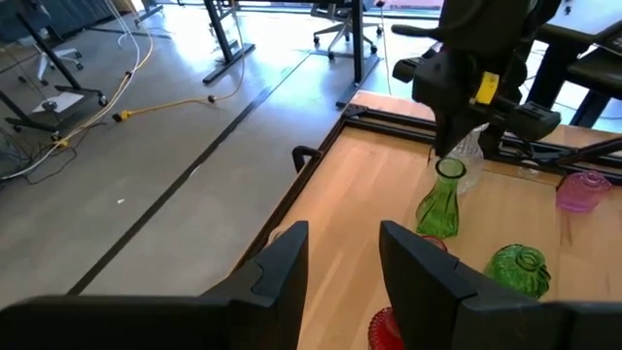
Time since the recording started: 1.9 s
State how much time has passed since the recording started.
1.9 seconds have passed since the recording started.
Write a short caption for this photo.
Robot grippers above coloured glassware
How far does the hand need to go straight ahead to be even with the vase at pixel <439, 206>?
11.9 inches
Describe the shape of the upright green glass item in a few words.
Narrow neck with a flared base
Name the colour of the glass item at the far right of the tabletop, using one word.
Pink
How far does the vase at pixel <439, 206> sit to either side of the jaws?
6.5 inches to the right
